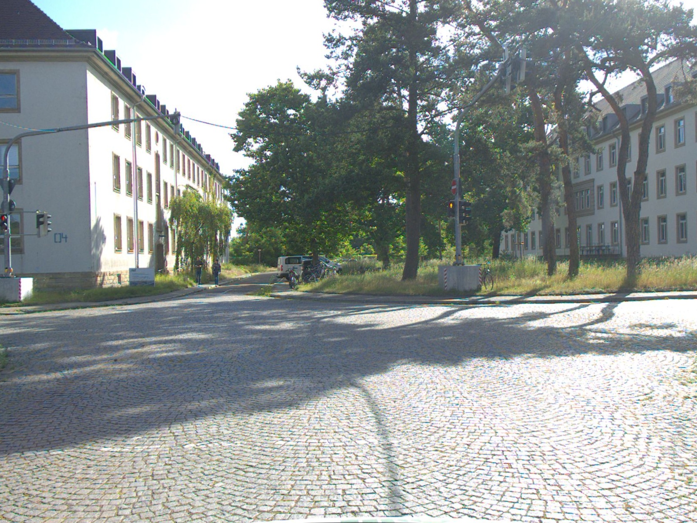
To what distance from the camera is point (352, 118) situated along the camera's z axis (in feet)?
107

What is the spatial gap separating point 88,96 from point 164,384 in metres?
31.9

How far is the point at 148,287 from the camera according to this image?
3567 centimetres

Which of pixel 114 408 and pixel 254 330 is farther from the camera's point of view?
pixel 254 330

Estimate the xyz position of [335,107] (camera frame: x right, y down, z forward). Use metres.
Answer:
(-0.56, -6.34, 30.44)

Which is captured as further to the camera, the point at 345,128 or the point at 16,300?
the point at 345,128

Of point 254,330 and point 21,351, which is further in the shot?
point 254,330

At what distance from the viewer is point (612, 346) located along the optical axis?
11.8 metres

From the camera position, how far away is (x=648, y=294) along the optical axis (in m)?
23.6

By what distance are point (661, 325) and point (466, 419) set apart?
9976 millimetres

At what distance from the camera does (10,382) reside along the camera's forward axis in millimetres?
9564

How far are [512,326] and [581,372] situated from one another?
235 inches

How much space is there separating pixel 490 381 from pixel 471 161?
861 inches

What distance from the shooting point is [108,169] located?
40526 millimetres

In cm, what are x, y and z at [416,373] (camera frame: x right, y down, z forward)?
(89, 141, 924)

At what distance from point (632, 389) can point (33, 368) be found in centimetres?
865

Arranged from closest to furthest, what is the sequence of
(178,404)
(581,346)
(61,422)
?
1. (61,422)
2. (178,404)
3. (581,346)

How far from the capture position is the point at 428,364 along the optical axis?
10077mm

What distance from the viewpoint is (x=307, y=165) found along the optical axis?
44.2 meters

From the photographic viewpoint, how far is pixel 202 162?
2988 inches

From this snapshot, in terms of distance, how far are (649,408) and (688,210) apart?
51.1 m

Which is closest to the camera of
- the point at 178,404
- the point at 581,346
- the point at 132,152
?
the point at 178,404

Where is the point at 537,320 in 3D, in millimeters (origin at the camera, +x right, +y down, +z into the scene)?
(4407, 1310, 16306)
